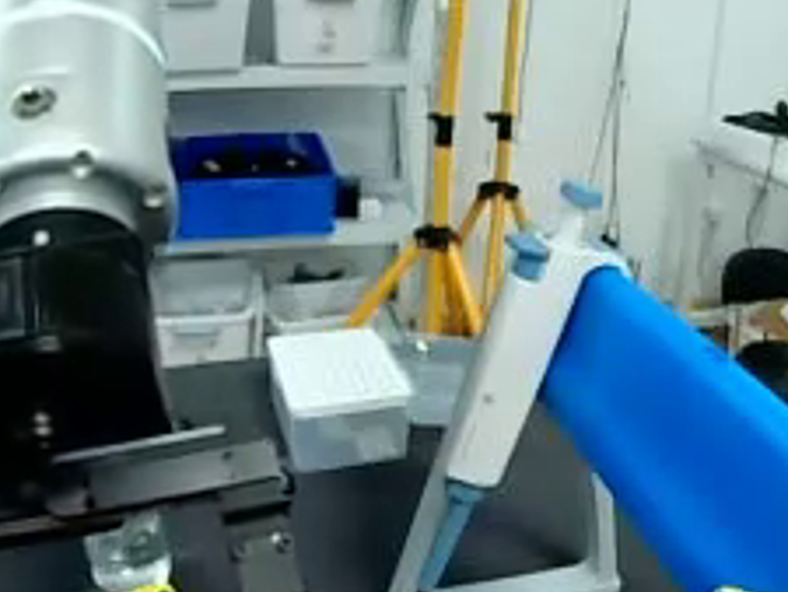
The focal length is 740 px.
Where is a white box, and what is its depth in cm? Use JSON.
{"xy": [337, 380], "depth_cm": 62.0}
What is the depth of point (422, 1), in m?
2.022
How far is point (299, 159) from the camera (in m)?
2.082
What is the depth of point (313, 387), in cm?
60.9
